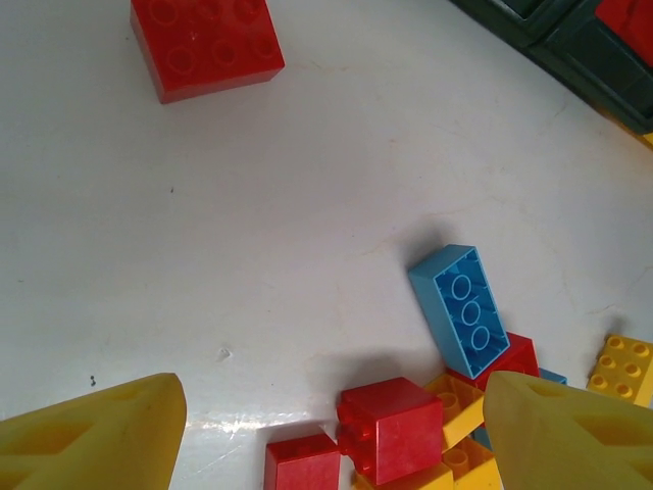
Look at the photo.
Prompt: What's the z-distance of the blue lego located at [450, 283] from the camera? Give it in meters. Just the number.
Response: 0.201

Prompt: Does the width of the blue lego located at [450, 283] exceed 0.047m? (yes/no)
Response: no

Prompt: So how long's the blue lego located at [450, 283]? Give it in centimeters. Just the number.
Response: 6.7

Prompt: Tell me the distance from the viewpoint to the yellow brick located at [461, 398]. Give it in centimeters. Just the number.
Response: 21.5

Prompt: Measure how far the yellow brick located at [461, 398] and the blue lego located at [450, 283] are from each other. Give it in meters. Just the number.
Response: 0.066

